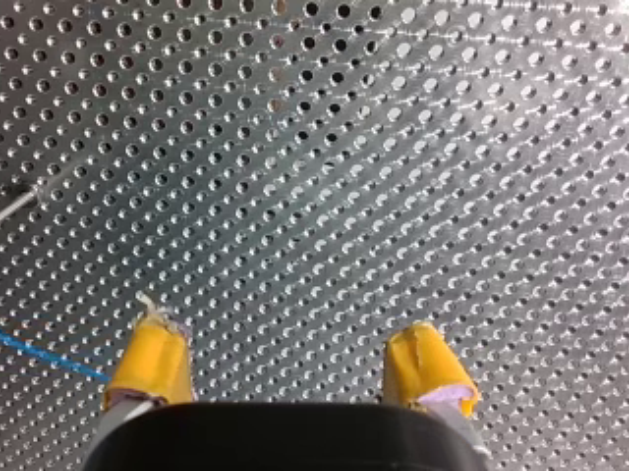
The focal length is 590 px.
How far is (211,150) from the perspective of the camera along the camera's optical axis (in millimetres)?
407

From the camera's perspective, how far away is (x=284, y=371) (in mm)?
479

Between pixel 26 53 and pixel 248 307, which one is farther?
pixel 248 307

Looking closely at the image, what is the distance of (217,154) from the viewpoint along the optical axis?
414mm

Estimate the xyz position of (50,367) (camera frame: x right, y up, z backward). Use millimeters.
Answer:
(-226, -113, -493)

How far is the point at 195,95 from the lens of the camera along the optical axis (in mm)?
393

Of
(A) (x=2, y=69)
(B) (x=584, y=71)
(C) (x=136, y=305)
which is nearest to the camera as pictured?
(B) (x=584, y=71)

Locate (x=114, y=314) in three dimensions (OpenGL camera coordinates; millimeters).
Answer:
(-160, -64, -467)

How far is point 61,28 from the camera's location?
38.2cm

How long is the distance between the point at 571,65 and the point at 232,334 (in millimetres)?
300

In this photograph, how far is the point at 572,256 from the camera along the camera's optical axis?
0.420m

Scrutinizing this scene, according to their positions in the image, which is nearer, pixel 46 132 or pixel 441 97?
pixel 441 97

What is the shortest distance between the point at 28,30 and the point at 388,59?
9.24 inches

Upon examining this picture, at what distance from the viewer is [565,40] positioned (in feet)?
1.204

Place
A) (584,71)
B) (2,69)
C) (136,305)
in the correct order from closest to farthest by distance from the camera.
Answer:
(584,71)
(2,69)
(136,305)

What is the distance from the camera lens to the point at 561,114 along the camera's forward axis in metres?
0.384

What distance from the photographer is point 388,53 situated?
37.6 cm

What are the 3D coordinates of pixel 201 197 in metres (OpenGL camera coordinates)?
(-0.082, 0.028, -0.424)

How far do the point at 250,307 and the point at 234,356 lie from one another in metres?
0.049

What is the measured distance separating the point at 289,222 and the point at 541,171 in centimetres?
17.1

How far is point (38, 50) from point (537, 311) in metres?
0.391

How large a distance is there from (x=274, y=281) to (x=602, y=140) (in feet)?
0.782

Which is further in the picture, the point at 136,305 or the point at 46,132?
the point at 136,305
